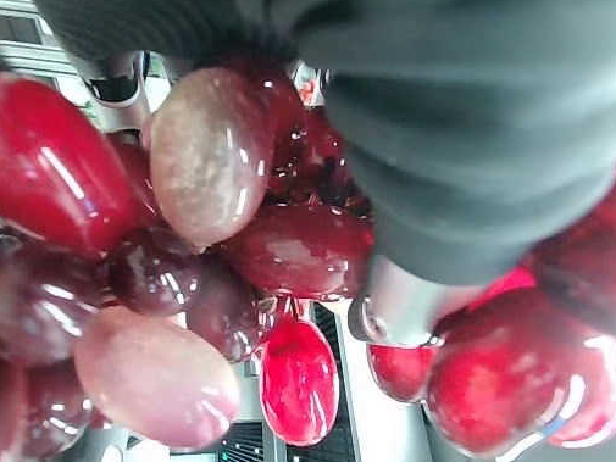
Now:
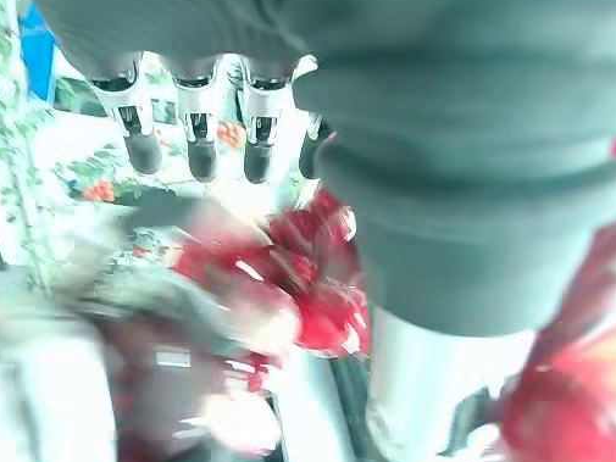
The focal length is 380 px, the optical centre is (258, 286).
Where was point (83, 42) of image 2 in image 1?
on the gripper
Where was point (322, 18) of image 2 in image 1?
on the gripper
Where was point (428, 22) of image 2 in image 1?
on the gripper
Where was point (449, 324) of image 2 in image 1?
on the gripper
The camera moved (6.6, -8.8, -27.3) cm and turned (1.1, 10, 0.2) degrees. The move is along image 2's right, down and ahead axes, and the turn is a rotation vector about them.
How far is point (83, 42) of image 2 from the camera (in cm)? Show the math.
In image 1: it moves with the camera, so can't triangulate
Depth by eye: about 8.4 cm
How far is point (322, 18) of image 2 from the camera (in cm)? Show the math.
In image 1: it moves with the camera, so can't triangulate
Depth by eye: about 5.1 cm
